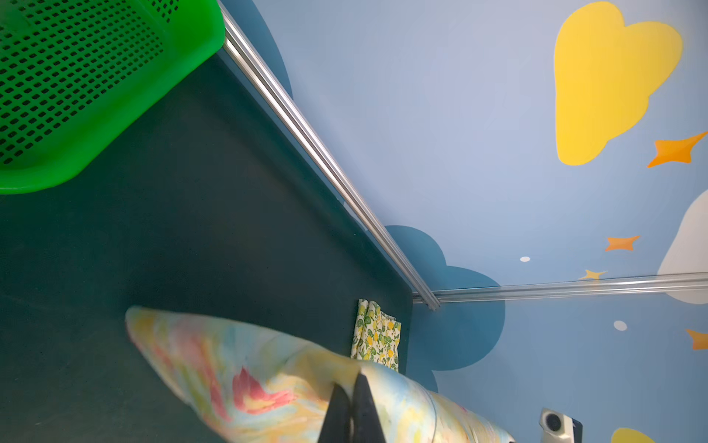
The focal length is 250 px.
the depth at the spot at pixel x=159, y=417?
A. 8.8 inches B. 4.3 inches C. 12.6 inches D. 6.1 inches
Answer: C.
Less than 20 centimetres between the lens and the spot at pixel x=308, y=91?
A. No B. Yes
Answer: A.
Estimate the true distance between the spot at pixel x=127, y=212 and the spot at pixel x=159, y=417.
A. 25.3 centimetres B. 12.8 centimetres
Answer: A.
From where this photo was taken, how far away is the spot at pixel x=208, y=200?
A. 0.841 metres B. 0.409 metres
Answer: B.
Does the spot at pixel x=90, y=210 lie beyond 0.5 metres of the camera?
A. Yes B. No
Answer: B.
